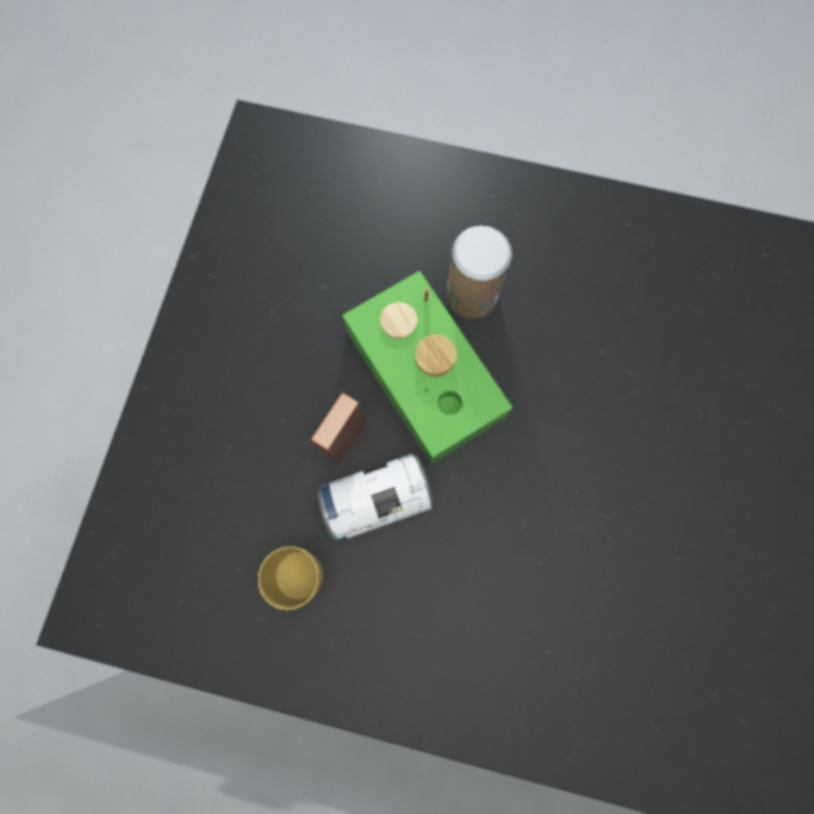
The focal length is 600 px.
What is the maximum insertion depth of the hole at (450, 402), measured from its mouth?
0.03 m.

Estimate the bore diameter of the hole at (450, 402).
0.03 m.

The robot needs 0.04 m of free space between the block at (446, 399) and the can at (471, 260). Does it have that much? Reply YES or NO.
NO.

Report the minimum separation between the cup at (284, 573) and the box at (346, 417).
0.11 m.

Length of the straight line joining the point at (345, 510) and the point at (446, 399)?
0.18 m.

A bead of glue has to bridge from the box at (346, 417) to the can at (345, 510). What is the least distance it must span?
0.02 m.

